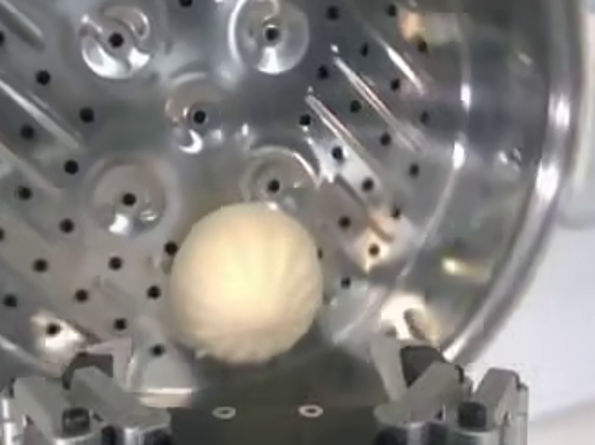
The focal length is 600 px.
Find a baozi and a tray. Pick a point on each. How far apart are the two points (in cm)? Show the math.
Baozi: at (243, 285), depth ~ 24.7 cm
Tray: at (187, 86), depth ~ 28.0 cm
Difference in the image plane ~ 9.2 cm
Depth difference = 28.0 - 24.7 = 3.3 cm
Straight-line distance = sqrt(difference in the image plane**2 + depth difference**2) = sqrt(9.2**2 + 3.3**2) = 9.8 cm
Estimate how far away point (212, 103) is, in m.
0.284
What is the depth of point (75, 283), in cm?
29.2
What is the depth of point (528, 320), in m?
0.549
